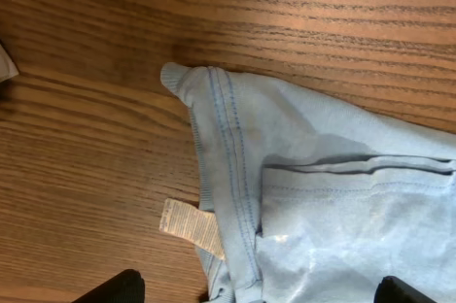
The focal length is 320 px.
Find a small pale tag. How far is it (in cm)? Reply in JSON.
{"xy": [190, 223], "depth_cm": 20.6}
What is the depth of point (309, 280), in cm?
23.4
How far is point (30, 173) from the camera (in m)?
0.18
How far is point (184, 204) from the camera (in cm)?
20.0
